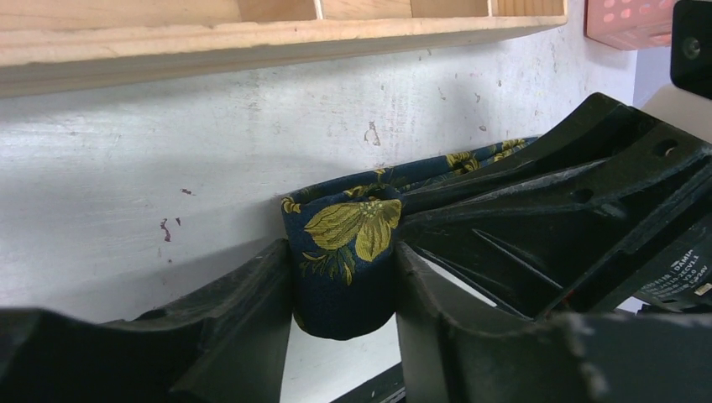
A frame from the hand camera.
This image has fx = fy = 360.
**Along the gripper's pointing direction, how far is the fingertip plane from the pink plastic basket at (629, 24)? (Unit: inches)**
12

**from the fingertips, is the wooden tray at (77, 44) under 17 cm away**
Yes.

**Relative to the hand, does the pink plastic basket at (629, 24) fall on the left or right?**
right

